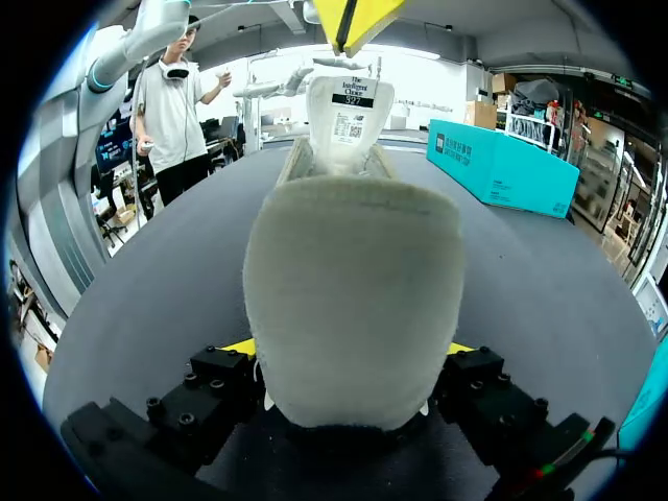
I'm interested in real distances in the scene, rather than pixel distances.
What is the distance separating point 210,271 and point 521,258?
0.364m

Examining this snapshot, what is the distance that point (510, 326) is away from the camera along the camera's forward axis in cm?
14.2

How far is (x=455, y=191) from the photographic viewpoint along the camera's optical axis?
38.7 centimetres

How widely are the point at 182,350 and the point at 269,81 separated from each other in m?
1.958

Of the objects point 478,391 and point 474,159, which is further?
point 474,159

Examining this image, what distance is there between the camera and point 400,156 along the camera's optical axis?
635mm

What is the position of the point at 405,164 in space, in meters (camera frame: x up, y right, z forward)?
(0.250, 0.153, 0.540)

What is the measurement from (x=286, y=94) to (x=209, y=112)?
327.7 cm

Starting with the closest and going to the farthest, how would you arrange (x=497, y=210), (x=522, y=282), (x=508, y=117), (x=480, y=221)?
(x=522, y=282)
(x=480, y=221)
(x=497, y=210)
(x=508, y=117)

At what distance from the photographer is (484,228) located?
10.75 inches

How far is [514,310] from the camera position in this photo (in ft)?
0.505

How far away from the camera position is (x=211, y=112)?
3.016m

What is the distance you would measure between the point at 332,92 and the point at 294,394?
18.9 cm

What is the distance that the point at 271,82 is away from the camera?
50.30 inches

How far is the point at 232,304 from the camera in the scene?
163 millimetres

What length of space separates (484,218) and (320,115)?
28.7 cm

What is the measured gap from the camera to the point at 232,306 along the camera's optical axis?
16.1 cm

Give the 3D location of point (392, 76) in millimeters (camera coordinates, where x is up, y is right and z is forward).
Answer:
(3394, 833, 3031)

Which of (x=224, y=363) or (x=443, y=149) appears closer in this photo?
(x=224, y=363)

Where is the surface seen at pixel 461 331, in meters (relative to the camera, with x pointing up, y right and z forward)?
(-0.056, 0.086, 0.144)

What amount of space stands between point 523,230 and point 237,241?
1.390 ft

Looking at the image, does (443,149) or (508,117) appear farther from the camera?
(508,117)

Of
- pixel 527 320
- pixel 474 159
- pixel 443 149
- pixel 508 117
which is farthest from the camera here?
pixel 508 117
